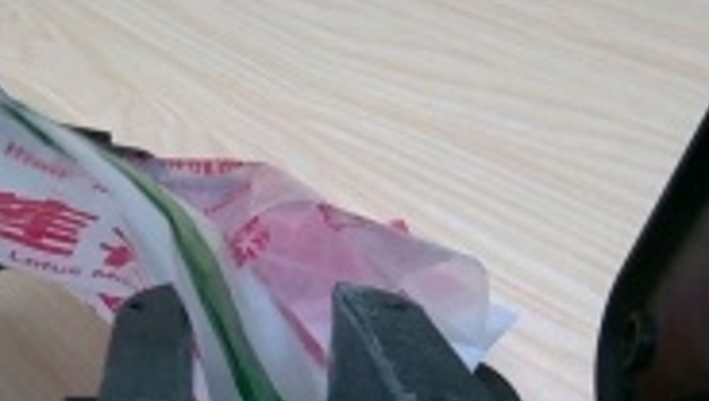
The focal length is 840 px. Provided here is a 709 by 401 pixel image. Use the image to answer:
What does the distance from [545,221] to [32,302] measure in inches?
7.66

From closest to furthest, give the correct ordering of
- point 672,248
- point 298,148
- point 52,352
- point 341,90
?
point 672,248 → point 52,352 → point 298,148 → point 341,90

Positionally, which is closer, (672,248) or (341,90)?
(672,248)

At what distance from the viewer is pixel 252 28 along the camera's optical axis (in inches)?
17.62

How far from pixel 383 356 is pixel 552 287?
0.224 meters

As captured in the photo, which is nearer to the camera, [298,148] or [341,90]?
[298,148]

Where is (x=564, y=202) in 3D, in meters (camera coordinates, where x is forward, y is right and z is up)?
(0.335, 0.076, -0.002)

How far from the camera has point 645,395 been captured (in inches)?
5.88

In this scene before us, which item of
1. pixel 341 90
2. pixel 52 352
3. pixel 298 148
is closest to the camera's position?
pixel 52 352

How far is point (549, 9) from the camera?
439mm

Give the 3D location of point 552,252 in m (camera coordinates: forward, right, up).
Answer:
(0.315, 0.068, -0.020)

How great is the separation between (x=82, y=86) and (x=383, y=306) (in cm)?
35.3

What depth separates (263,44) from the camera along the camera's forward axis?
43.6cm

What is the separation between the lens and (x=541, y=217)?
12.96 inches

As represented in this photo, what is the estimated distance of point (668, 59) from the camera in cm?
40.0

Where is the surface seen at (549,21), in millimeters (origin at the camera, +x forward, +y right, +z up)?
(431, 88, 82)

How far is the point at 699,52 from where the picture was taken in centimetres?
40.4

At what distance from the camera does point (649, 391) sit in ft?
0.487

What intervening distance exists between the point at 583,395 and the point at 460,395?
0.657ft

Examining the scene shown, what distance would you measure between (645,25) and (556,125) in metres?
0.086

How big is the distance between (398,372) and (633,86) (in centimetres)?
32.8

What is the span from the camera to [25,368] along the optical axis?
0.921 ft
